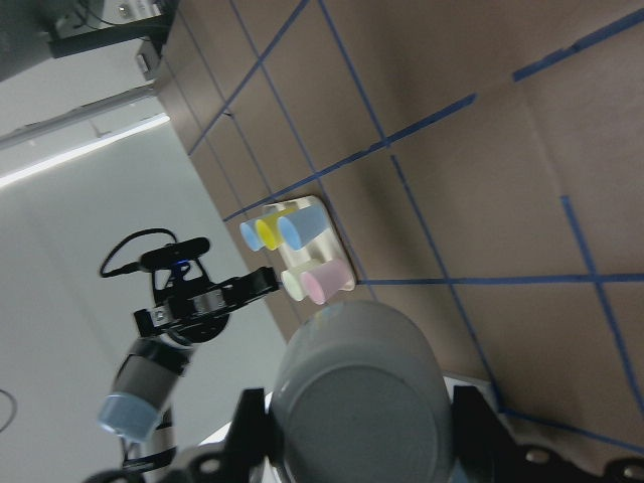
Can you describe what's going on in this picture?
A gripper holds a round grey-white object close to the camera, with a brown tiled surface, some pastel cups and a robot arm behind it.

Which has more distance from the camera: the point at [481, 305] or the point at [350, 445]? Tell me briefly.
The point at [481, 305] is further away.

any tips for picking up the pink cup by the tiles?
Grip it gently around the sides and lift it clear of the neighbouring cups so they don't get knocked.

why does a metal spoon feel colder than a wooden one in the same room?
Metal conducts heat away from your hand faster than wood does.

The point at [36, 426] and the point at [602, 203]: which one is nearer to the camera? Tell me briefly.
The point at [602, 203].

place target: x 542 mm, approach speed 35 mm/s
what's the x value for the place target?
542 mm

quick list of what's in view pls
robot arm, pastel cups, brown tiles with blue lines, round object in gripper

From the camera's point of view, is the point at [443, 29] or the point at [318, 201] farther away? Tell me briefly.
My answer is the point at [318, 201].

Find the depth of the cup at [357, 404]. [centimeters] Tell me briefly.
It's roughly 13.9 cm from the lens.

